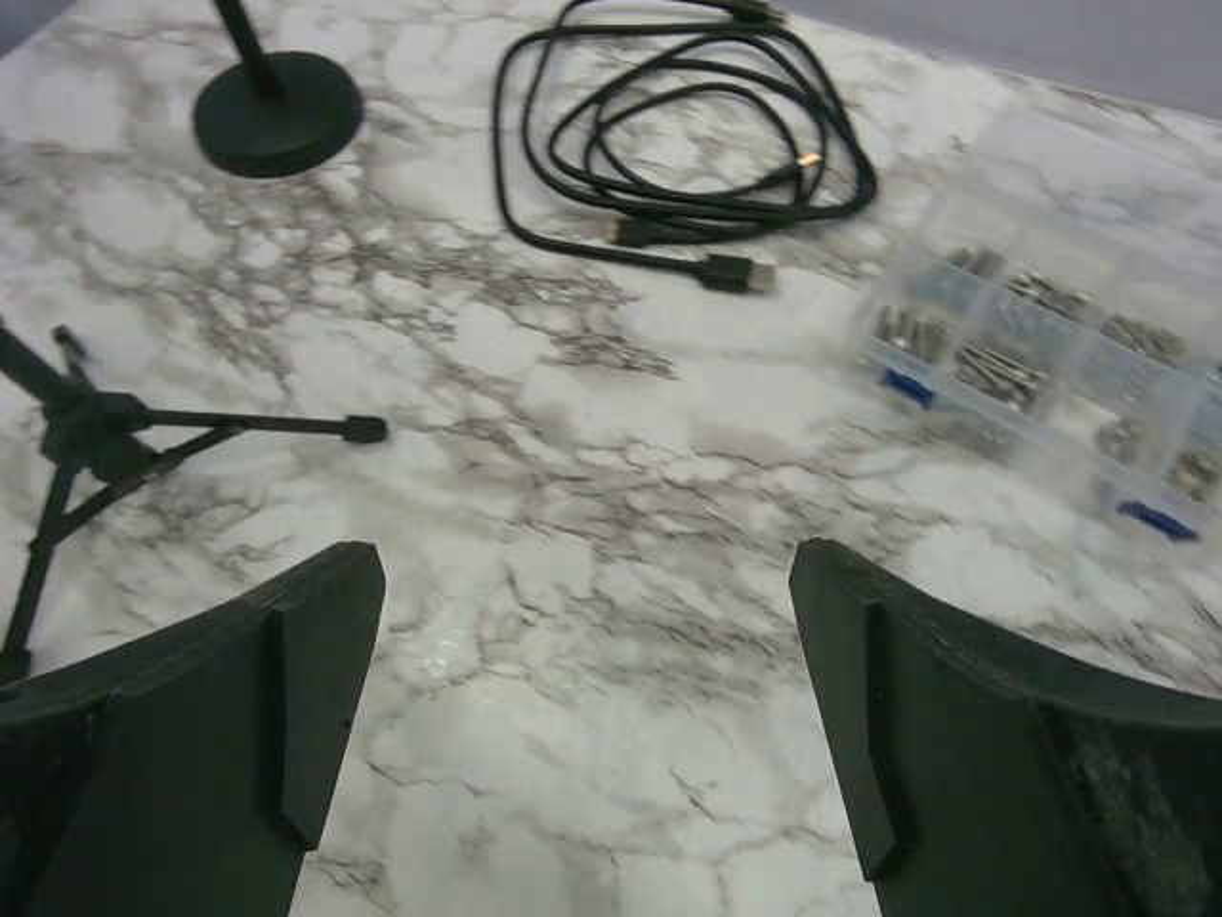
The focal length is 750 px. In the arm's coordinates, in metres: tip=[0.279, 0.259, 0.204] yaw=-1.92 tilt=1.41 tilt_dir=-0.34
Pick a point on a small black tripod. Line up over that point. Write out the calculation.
Small black tripod: at (90, 425)
Going straight down, the gripper lands at: (616, 741)
Error right in the picture: about -0.217 m
Error up in the picture: about 0.114 m
Picture right, in the arm's axes = (cos(yaw), sin(yaw)) = (cos(-1.92), sin(-1.92)) = (-0.342, -0.940)
Picture up, in the arm's axes = (-sin(yaw), cos(yaw)) = (0.940, -0.342)
Move = error right * picture right + error up * picture up = -0.217 * (-0.342, -0.940) + 0.114 * (0.940, -0.342) = (0.181, 0.165) m
Goal = tip + move = (0.279, 0.259) + (0.181, 0.165) = (0.460, 0.424) m
Distance to move = sqrt(0.181^2 + 0.165^2) = 0.245 m
Lined up to begin with (within 0.02 m)? 0.245 >= 0.02, so no
